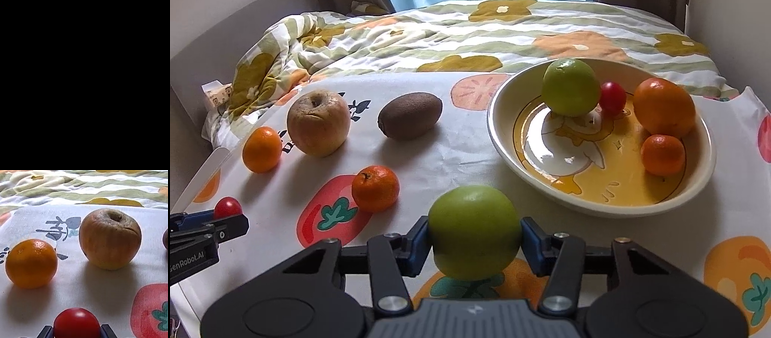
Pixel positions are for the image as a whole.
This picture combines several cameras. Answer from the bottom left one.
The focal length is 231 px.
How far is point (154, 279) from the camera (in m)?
0.259
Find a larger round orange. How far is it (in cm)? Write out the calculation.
Pixel: (31, 263)
Edges: (5, 264), (58, 264)
Apparent size = 58 - 5 = 53 px
Actual size ≈ 5.9 cm
Distance = focal length · actual size / apparent size = 231 · 5.9 / 53 = 25.7 cm
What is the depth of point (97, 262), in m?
0.258
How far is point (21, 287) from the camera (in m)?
0.252
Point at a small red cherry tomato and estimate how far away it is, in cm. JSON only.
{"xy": [76, 330], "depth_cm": 14.1}
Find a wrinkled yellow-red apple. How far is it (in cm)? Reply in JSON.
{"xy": [109, 238], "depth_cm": 23.8}
